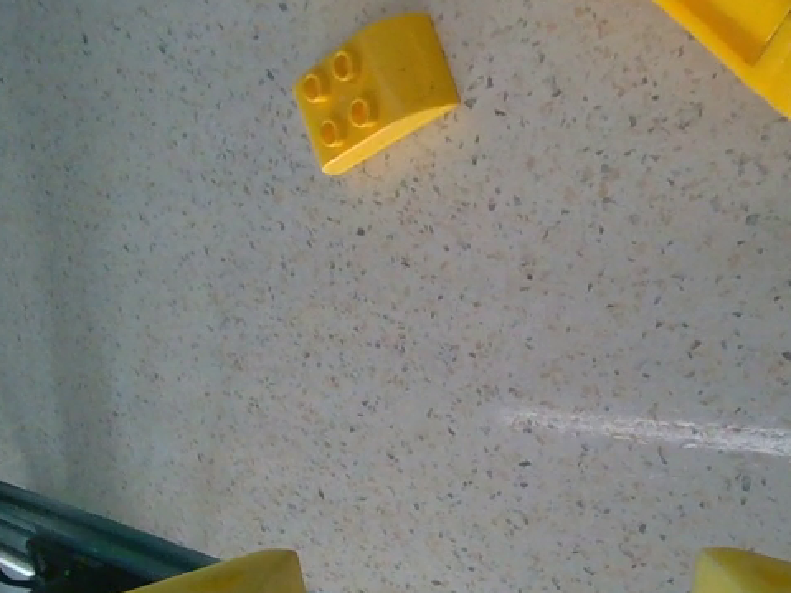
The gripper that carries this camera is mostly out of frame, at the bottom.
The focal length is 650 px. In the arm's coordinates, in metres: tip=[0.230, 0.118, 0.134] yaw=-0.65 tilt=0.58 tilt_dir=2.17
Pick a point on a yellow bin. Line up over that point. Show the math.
Yellow bin: at (786, 7)
Where the gripper would land: (714, 354)
Error right in the picture ≈ 0.017 m
Error up in the picture ≈ 0.086 m
Picture right, in the arm's axes = (cos(yaw), sin(yaw)) = (cos(-0.65), sin(-0.65)) = (0.796, -0.605)
Picture up, in the arm's axes = (-sin(yaw), cos(yaw)) = (0.605, 0.796)
Move = error right × picture right + error up × picture up = 0.017 × (0.796, -0.605) + 0.086 × (0.605, 0.796) = (0.066, 0.058) m
Goal = tip + move = (0.230, 0.118) + (0.066, 0.058) = (0.296, 0.176) m
Distance to move = √(0.066² + 0.058²) = 0.088 m
Already lined up (within 0.02 m)? 0.088 ≥ 0.02, so no
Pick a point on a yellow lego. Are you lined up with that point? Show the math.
Yellow lego: at (387, 85)
Where the gripper would land: (714, 354)
Error right in the picture ≈ -0.105 m
Error up in the picture ≈ 0.081 m
Picture right, in the arm's axes = (cos(yaw), sin(yaw)) = (cos(-0.65), sin(-0.65)) = (0.796, -0.605)
Picture up, in the arm's axes = (-sin(yaw), cos(yaw)) = (0.605, 0.796)
Move = error right × picture right + error up × picture up = -0.105 × (0.796, -0.605) + 0.081 × (0.605, 0.796) = (-0.035, 0.128) m
Goal = tip + move = (0.230, 0.118) + (-0.035, 0.128) = (0.195, 0.246) m
Distance to move = √((-0.035)² + 0.128²) = 0.133 m
Lined up (within 0.02 m)? 0.133 ≥ 0.02, so no
